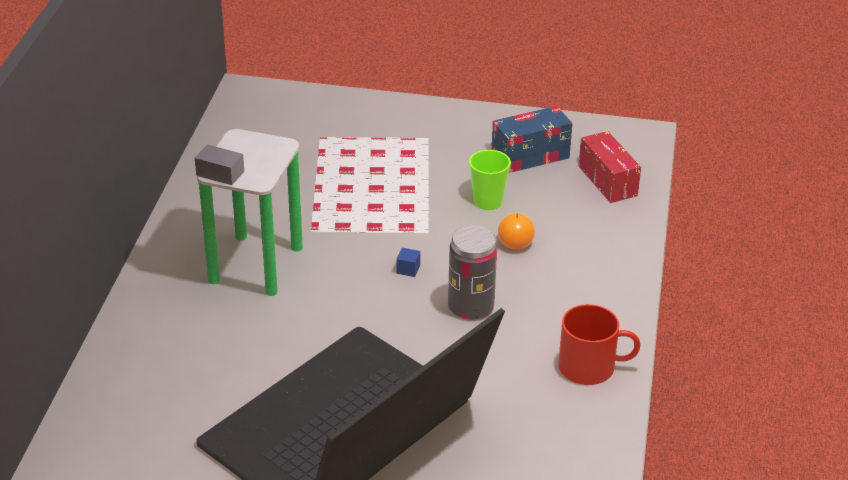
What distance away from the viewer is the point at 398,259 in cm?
266.3

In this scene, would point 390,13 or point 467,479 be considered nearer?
point 467,479

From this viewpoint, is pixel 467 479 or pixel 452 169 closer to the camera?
pixel 467 479

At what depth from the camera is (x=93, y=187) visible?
2.497m

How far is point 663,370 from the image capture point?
3.396 metres

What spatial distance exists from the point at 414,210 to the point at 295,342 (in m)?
0.407

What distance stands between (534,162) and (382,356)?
60.8 centimetres

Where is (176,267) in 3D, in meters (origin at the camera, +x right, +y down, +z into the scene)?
(-0.429, 0.048, 2.691)

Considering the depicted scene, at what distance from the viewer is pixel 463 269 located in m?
2.523

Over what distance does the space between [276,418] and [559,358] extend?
0.464 metres

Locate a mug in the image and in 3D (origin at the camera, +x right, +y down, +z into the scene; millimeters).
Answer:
(591, 344), at (261, 163, 2419)

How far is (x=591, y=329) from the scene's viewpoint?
2.515m

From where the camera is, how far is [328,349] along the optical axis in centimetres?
251.4

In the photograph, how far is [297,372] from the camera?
2.470 meters

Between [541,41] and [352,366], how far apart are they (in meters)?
2.182

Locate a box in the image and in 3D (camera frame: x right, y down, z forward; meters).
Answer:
[609,166], at (0.337, -0.134, 2.825)

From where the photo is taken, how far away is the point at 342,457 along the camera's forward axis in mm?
2147

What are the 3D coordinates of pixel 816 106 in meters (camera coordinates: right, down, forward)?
(1.067, -0.363, 4.222)

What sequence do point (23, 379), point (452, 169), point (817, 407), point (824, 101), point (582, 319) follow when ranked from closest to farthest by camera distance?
point (23, 379) → point (582, 319) → point (452, 169) → point (817, 407) → point (824, 101)
